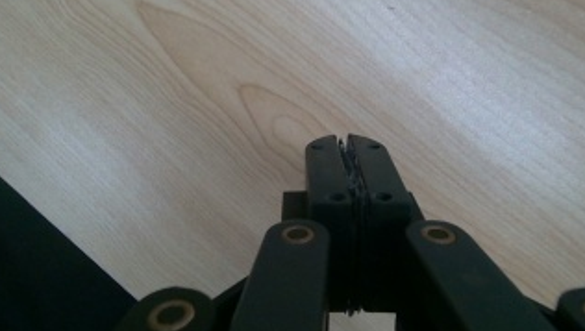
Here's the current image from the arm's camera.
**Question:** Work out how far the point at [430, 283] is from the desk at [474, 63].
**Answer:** Straight line: 5.0 inches.

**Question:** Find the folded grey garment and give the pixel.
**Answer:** I can't see the folded grey garment here.

